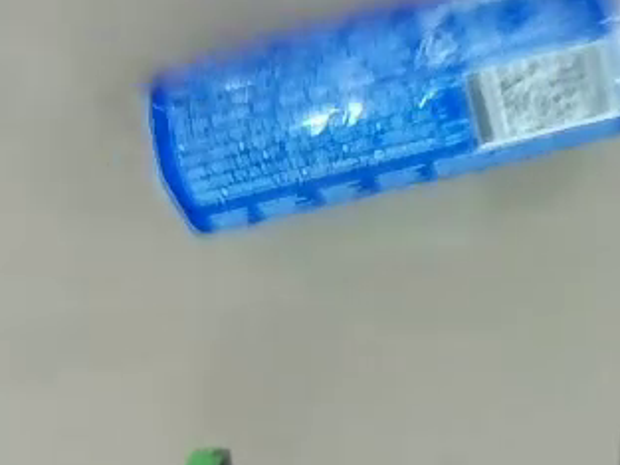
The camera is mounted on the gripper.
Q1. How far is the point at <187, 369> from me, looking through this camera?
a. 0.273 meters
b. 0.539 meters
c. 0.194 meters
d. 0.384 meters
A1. a

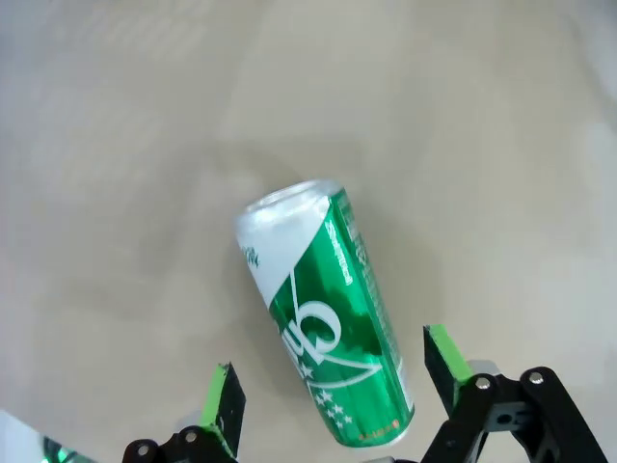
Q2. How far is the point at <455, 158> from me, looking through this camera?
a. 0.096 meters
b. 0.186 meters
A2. b

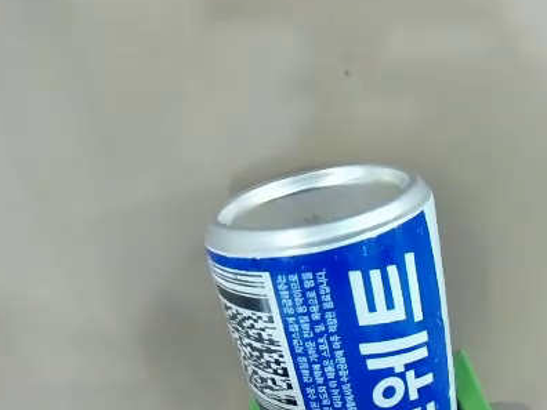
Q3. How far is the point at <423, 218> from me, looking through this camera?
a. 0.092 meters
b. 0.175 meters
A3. a

